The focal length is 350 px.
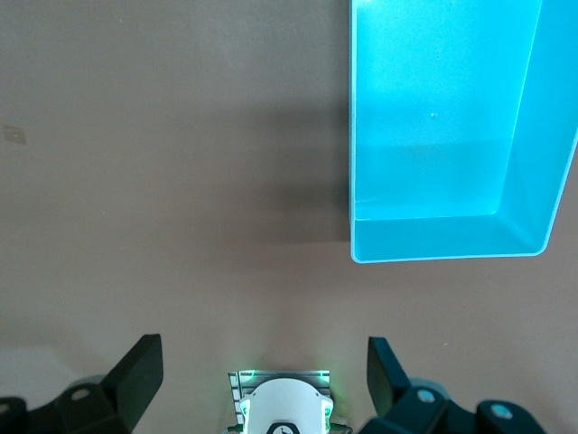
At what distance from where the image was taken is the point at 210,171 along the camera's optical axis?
19.83 inches

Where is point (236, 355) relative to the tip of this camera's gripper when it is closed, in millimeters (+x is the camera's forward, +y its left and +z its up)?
(496, 94, -200)

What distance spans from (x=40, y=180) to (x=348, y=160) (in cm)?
45.7

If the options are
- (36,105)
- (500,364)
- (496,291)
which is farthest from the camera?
(500,364)

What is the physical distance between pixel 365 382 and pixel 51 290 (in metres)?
0.604

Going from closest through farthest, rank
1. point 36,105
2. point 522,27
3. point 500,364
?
point 522,27, point 36,105, point 500,364

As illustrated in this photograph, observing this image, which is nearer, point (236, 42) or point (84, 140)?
point (236, 42)

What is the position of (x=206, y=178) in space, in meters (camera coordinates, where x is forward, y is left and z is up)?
(0.509, 0.124, 0.058)

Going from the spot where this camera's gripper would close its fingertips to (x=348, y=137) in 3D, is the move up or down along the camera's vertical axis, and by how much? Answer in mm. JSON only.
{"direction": "up", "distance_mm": 169}

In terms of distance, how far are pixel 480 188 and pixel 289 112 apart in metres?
0.295

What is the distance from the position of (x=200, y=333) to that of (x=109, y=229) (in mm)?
244

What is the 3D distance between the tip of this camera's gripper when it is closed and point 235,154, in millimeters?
367

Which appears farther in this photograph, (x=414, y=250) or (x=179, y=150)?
(x=179, y=150)

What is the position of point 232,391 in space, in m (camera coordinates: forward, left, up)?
(0.705, 0.119, -0.352)

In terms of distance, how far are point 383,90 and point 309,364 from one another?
49.9cm

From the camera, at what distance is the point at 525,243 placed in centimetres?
45.4

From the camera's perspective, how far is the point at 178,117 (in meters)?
0.472

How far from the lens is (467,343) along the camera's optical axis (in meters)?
0.629

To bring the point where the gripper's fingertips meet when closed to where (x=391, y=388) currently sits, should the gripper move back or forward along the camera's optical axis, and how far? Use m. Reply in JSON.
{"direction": "back", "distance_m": 0.050}

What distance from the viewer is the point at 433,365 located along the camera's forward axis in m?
0.656

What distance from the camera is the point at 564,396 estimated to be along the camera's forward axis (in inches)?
26.76

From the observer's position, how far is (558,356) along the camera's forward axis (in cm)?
63.6

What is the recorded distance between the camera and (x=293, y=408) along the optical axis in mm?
627

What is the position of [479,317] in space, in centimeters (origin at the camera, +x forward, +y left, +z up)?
(60.4, -32.7, -17.3)

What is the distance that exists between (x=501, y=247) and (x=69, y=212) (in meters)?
0.629

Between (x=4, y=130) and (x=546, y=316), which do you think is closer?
(x=4, y=130)

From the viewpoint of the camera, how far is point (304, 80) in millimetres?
447
